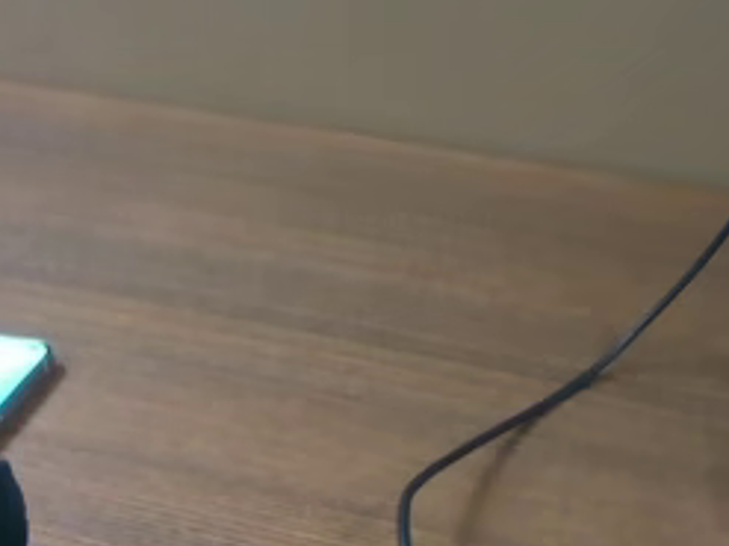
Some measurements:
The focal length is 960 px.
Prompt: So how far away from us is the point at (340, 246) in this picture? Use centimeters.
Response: 52.4

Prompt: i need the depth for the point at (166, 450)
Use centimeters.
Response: 38.6

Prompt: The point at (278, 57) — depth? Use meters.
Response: 0.652

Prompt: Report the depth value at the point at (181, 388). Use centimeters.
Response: 41.7

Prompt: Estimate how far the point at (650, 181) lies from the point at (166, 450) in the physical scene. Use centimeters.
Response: 35.9

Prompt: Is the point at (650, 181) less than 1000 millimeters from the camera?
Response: yes

